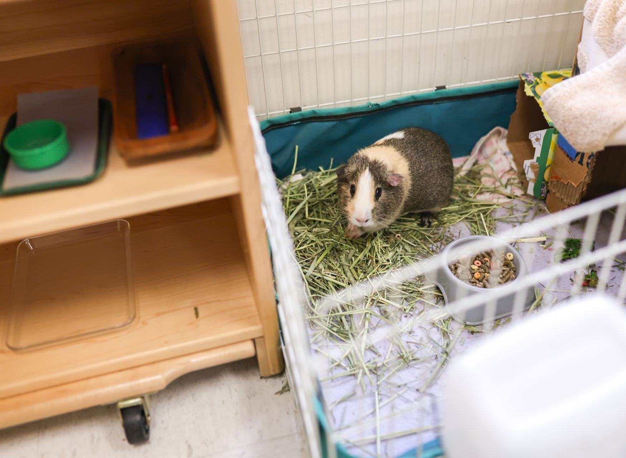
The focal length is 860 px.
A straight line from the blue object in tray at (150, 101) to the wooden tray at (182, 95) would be 6 cm long.
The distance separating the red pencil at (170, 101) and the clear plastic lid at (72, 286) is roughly 50 cm.
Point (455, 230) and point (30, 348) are 103 cm apart.
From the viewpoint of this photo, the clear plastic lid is 184 cm away.
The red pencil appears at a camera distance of 160 cm.
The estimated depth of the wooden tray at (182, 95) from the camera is 163 cm.
